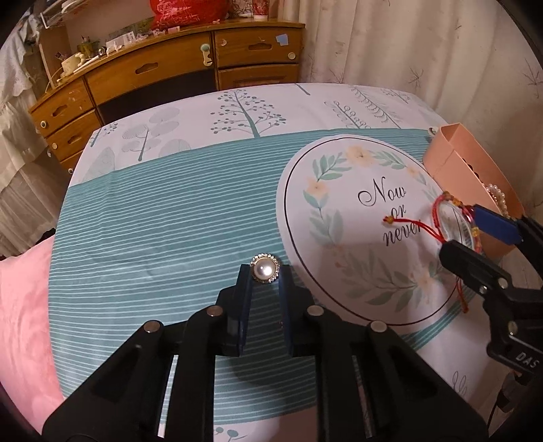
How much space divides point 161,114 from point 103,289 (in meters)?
0.230

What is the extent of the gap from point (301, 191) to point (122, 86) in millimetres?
806

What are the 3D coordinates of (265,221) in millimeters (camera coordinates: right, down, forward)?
(0, 5, 152)

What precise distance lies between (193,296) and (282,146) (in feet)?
0.509

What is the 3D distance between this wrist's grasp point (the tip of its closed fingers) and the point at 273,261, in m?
0.006

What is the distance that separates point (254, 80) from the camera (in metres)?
0.713

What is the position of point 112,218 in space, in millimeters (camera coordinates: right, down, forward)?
(-137, 4, 149)

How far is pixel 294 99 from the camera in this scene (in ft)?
0.842

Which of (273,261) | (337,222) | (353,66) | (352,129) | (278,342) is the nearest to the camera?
(278,342)

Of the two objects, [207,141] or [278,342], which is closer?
[278,342]

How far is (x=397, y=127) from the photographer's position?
9.48 inches

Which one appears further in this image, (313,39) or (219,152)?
(313,39)

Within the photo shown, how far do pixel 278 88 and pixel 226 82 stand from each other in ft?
1.793

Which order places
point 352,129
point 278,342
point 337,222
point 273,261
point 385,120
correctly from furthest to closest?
point 385,120 > point 352,129 > point 337,222 > point 273,261 > point 278,342

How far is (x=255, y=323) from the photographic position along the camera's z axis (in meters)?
0.113

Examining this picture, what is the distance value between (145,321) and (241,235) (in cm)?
9.3

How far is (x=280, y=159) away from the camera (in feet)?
0.616

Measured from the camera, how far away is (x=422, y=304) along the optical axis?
4.52 inches

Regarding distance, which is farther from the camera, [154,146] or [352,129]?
[352,129]

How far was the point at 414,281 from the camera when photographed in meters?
0.125

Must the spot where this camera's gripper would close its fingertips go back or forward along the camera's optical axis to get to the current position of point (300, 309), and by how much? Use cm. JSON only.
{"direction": "back", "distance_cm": 4.9}

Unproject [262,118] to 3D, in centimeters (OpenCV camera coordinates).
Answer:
(-0.5, -11.1, 22.5)

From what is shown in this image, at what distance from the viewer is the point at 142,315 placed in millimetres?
110

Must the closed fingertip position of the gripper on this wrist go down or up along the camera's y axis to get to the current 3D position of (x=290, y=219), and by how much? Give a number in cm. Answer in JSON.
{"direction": "up", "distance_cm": 3.0}

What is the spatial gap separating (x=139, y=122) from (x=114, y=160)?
0.077 meters

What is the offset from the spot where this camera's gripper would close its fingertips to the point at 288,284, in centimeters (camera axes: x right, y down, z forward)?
(1.2, 0.0, -3.2)

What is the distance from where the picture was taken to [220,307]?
0.079 metres
